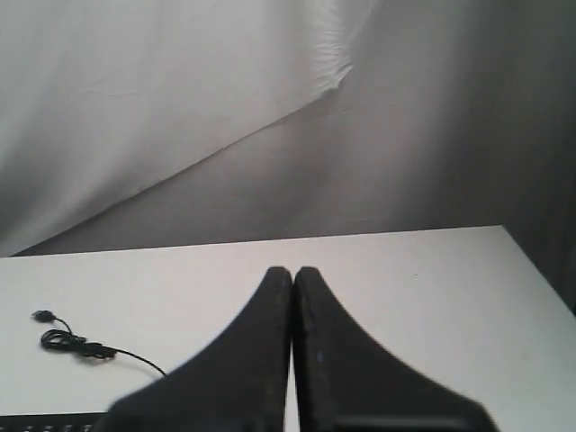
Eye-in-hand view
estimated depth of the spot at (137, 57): 81.1cm.
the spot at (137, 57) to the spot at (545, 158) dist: 83.2cm.
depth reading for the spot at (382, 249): 70.0cm.
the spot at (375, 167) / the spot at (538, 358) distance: 51.8cm.
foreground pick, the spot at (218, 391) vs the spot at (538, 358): The spot at (218, 391).
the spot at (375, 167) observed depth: 93.3cm.
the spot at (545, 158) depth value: 92.3cm.
